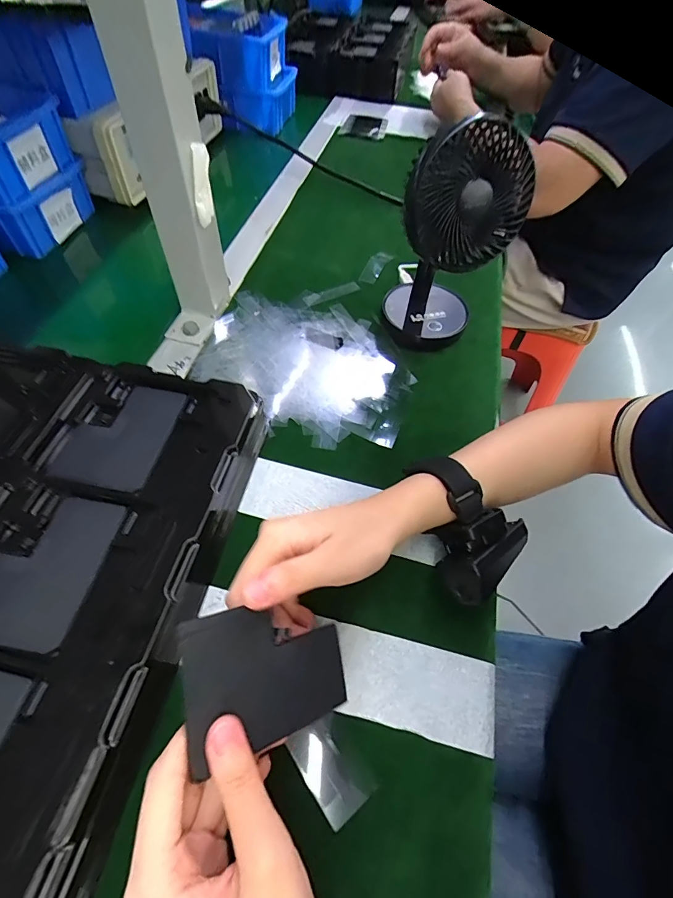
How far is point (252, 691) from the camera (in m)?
0.211
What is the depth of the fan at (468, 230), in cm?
37.2
